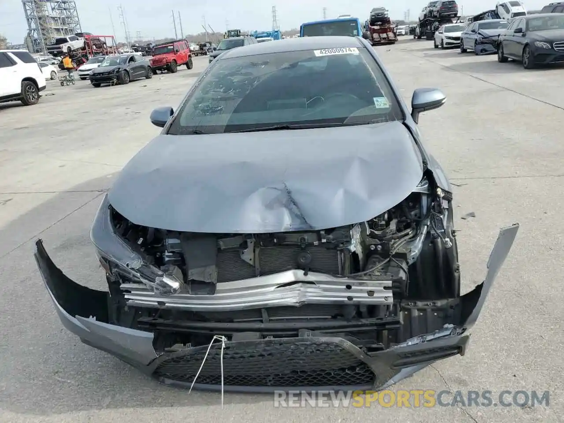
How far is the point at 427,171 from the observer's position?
2619 millimetres

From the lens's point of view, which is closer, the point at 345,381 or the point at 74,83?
the point at 345,381

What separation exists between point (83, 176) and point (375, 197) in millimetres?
5968

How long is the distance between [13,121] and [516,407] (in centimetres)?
1474

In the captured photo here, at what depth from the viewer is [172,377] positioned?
244 cm

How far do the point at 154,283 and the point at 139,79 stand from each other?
25.9 m

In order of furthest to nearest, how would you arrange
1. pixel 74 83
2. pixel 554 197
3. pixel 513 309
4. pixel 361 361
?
pixel 74 83 → pixel 554 197 → pixel 513 309 → pixel 361 361

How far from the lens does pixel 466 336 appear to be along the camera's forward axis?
7.04 ft

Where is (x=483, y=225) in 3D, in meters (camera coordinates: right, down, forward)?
(1.87, 0.13, 4.32)

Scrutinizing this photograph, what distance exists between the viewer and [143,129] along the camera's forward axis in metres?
10.3

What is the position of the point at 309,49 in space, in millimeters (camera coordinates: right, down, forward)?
(239, -1389, 3984)

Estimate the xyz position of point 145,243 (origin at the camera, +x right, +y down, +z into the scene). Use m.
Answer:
(-0.75, 0.18, 2.57)

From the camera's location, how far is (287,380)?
93.1 inches

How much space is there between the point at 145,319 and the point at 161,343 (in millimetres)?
148

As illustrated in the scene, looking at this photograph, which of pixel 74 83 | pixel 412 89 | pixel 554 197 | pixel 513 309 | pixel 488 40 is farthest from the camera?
pixel 74 83

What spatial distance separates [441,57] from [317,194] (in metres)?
22.1

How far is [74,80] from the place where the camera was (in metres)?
28.2

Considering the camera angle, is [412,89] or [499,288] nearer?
[499,288]

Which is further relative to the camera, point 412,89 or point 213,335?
point 412,89

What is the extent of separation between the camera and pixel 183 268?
2.39 meters

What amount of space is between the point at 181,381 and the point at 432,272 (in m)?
1.45

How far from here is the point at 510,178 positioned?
5.47 m

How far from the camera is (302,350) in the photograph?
2070 mm
